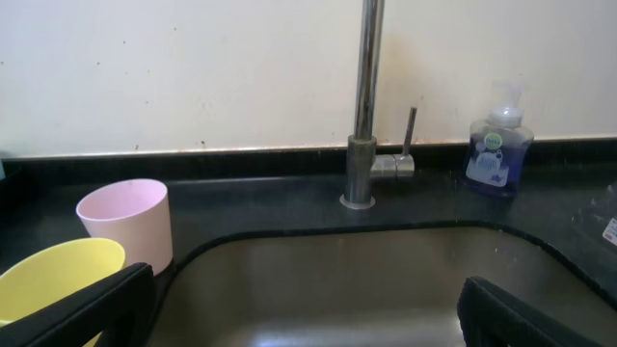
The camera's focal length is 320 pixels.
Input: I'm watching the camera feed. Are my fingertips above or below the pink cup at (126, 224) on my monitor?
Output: In the 2D image, the fingertips are below the pink cup at (126, 224).
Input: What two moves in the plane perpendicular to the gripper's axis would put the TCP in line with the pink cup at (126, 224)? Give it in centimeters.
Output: The in-plane displacement from the gripper axis to the pink cup at (126, 224) amounts to 15.9 centimetres left and 8.9 centimetres down.
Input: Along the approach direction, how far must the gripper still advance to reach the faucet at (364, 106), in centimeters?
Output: 30.4 centimetres along the approach axis.
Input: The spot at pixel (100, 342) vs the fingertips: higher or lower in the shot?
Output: In the shot, the spot at pixel (100, 342) appears lower than the fingertips.
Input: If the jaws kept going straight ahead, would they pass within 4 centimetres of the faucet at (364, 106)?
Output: no
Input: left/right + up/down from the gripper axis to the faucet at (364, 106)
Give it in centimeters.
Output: The sideways and vertical offset from the gripper's axis to the faucet at (364, 106) is 6.3 centimetres right and 2.9 centimetres down.
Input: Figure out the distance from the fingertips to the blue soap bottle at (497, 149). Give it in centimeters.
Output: It's 44.8 centimetres.
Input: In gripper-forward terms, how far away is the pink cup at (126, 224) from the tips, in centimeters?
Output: Estimated 14.8 centimetres.
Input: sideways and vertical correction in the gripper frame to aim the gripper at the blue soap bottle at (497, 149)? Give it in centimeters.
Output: The gripper should go 26.5 centimetres right and 10.2 centimetres down.
